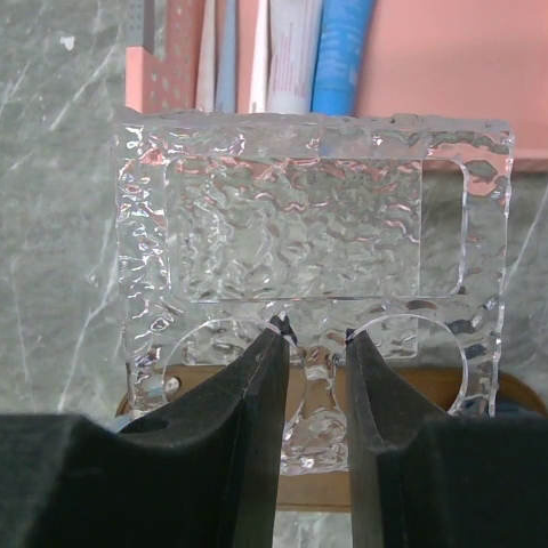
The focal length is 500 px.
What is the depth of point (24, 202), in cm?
38.5
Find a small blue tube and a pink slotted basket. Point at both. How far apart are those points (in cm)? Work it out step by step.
Small blue tube: at (345, 23), depth ≈ 34.5 cm
Pink slotted basket: at (530, 63), depth ≈ 36.2 cm
Offset in the image plane ≈ 13.8 cm
Depth offset = 36.2 - 34.5 = 1.7 cm
Total distance = √(offset in the image plane² + depth offset²) = √(13.8² + 1.7²) = 13.9 cm
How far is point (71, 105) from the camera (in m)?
0.38
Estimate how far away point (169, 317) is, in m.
0.14
